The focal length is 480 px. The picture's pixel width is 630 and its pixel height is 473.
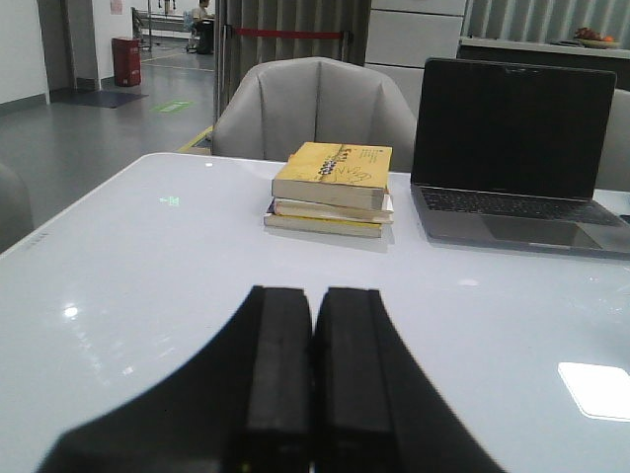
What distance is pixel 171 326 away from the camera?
16.80 inches

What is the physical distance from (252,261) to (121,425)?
1.567 ft

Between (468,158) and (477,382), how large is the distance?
0.487 meters

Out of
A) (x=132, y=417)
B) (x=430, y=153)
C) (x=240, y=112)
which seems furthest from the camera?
(x=240, y=112)

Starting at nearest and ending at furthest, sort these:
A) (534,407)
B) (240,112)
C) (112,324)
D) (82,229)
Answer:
(534,407), (112,324), (82,229), (240,112)

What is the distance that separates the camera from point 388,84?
1131 mm

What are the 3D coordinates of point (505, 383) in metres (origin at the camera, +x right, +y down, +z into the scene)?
(0.150, 0.116, 0.391)

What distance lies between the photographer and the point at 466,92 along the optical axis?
76.5 cm

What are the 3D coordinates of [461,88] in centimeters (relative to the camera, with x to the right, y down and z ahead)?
(23.3, -23.6, 76.4)

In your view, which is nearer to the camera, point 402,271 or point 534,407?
point 534,407

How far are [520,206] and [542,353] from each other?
365 millimetres

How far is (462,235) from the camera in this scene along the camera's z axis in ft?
2.057

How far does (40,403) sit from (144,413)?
32.7cm

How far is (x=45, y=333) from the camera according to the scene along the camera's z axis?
0.406 metres

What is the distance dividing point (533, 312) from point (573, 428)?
0.498ft

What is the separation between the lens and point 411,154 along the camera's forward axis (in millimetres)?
1085

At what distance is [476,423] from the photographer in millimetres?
352

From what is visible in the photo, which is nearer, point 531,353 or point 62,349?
point 62,349

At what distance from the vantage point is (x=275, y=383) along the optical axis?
8.1 cm

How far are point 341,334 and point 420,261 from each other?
491mm

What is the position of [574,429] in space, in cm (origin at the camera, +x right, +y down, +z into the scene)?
(18.4, 13.7, 35.4)

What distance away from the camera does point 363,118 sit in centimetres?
112.3

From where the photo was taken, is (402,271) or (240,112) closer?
(402,271)
